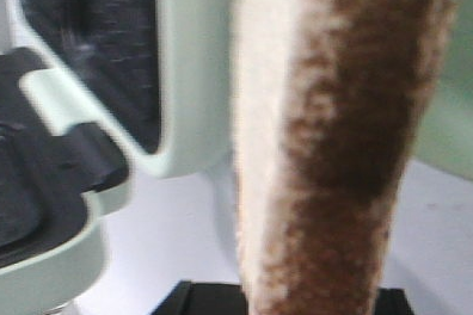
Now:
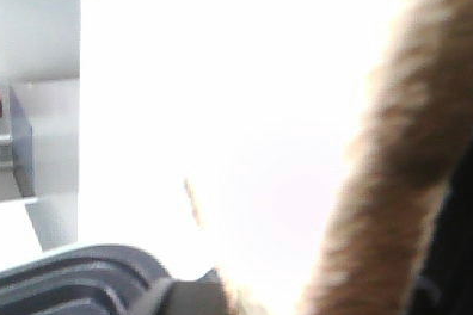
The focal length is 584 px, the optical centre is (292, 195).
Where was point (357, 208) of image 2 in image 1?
moved
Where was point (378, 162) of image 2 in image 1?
moved
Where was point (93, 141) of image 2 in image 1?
hidden
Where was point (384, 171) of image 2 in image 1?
moved
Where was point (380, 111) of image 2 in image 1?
moved
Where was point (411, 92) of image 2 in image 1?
moved
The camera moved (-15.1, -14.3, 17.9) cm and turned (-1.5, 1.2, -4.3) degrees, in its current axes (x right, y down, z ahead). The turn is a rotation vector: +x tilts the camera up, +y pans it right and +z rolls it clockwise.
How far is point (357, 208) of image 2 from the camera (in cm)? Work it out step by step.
Match in image 1: it moved, so can't triangulate
Depth by eye ~ 6.8 cm
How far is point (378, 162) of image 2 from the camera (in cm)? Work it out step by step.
Match in image 1: it moved, so can't triangulate
Depth by eye ~ 6.5 cm
